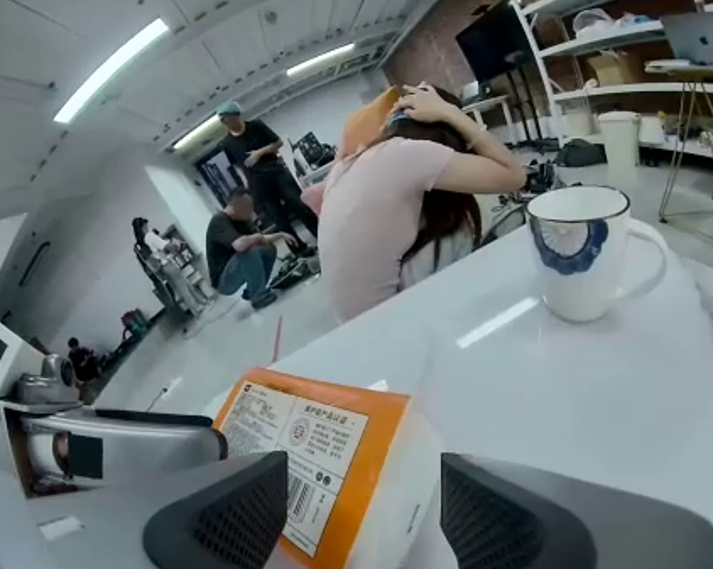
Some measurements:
quick check: the point at <460, 436> or the point at <293, 453> closer to cam?
(a) the point at <460, 436>
(b) the point at <293, 453>
=> b
camera to the point at <250, 353> distance pls
(a) 142.9 centimeters
(b) 90.9 centimeters
(c) 224.6 centimeters
=> a
I'm checking: the point at <149, 308> further than 600 centimeters from the camera?
(a) Yes
(b) No
=> b
I'd like the distance from the camera to the point at <548, 222>.
(a) 25.3 centimeters
(b) 14.7 centimeters
=> b
Hey, which is nearer the camera, the point at <414, 298> or the point at <157, 191>?
(a) the point at <157, 191>
(b) the point at <414, 298>
=> b
